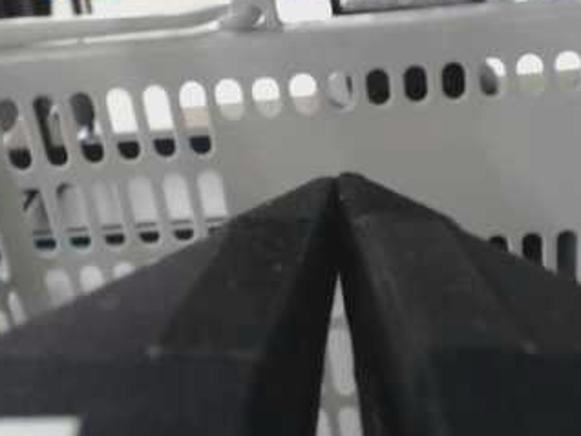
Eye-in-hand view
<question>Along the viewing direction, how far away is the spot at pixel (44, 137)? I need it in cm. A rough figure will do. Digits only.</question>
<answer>42</answer>
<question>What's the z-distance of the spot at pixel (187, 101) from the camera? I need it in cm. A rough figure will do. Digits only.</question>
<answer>39</answer>
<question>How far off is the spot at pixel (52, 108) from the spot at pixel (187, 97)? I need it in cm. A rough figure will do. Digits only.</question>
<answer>5</answer>
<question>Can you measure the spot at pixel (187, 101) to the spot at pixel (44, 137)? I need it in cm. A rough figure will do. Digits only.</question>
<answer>6</answer>
